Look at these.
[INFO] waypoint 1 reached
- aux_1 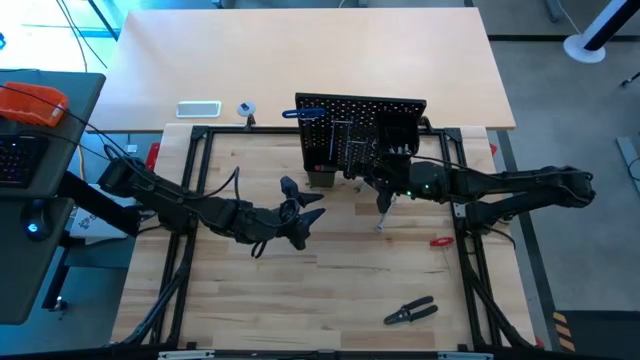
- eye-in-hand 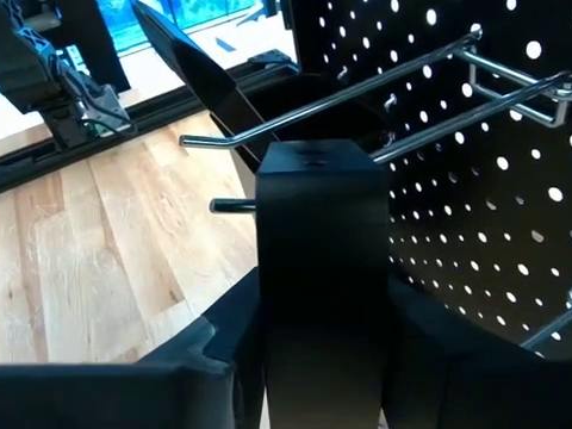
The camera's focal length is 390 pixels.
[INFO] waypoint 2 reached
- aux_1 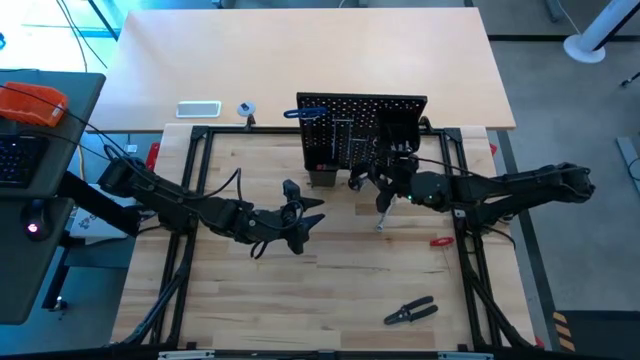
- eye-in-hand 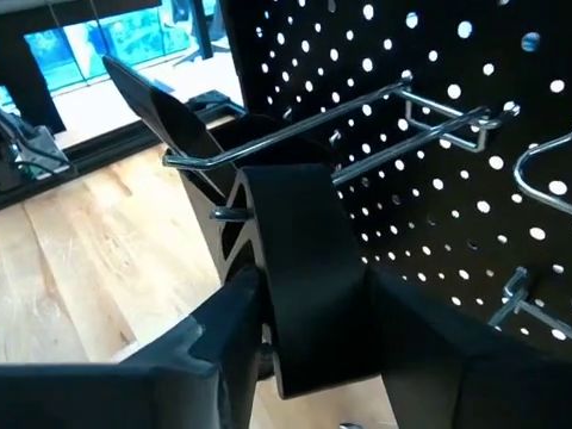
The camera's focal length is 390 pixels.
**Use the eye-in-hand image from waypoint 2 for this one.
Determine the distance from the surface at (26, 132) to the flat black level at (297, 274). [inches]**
Roughly 27 inches.

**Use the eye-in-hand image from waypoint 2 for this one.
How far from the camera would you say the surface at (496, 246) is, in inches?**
7 inches or so.

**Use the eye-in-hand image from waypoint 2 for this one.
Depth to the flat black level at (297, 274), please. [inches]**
The depth is 4 inches.

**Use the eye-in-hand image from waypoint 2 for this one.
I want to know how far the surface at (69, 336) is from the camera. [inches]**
I'd say 14 inches.

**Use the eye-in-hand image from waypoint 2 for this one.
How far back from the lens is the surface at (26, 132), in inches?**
Its depth is about 24 inches.

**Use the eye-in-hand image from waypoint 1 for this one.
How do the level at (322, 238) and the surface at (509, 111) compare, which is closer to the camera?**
The level at (322, 238) sits closer.

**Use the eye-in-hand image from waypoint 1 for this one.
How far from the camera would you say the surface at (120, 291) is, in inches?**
It's roughly 15 inches from the lens.

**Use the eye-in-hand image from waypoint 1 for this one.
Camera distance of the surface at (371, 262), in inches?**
It's roughly 3 inches from the lens.

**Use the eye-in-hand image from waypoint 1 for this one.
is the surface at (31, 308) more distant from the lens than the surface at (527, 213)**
yes

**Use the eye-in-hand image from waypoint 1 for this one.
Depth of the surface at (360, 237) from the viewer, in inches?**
The surface at (360, 237) sits about 3 inches away.

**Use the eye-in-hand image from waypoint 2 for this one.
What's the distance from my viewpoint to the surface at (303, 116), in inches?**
Around 11 inches.

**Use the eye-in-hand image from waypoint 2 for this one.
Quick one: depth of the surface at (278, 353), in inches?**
4 inches, roughly.

